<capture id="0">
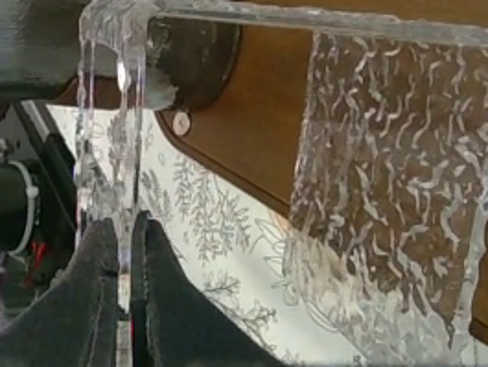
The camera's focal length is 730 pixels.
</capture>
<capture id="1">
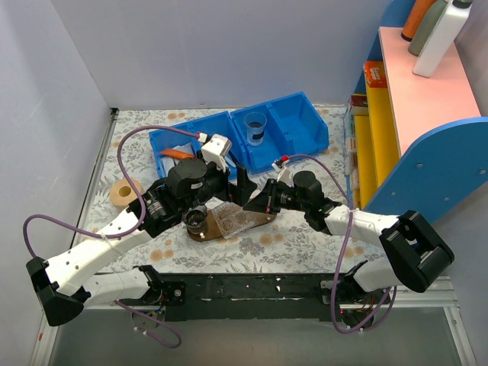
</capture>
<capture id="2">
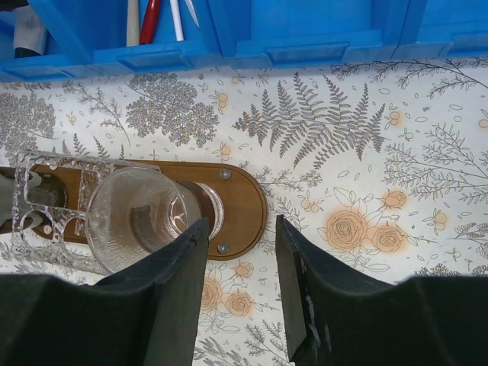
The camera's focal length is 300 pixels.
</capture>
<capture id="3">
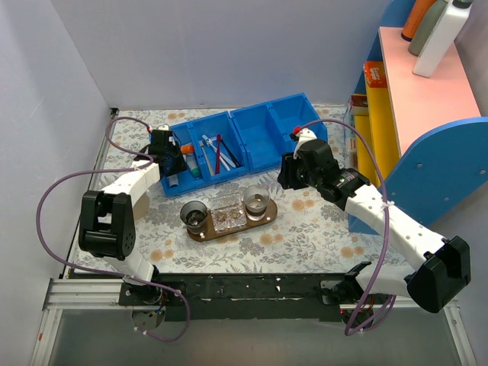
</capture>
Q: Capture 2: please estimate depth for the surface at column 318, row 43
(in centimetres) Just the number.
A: 26.1
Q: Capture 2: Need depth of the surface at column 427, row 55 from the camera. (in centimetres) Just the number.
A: 26.5
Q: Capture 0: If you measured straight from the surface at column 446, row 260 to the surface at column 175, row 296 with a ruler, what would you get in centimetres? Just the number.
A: 14.1
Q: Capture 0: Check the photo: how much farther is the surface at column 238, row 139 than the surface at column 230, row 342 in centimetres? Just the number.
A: 20.8
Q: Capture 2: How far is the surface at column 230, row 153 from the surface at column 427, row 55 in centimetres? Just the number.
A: 20.9
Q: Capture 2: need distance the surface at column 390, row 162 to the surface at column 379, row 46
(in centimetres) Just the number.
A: 11.1
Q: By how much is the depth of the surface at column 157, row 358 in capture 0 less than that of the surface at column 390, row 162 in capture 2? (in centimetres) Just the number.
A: 21.7
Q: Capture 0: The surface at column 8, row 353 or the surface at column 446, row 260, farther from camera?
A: surface at column 446, row 260
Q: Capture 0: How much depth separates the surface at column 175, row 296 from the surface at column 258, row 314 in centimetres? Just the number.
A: 21.7
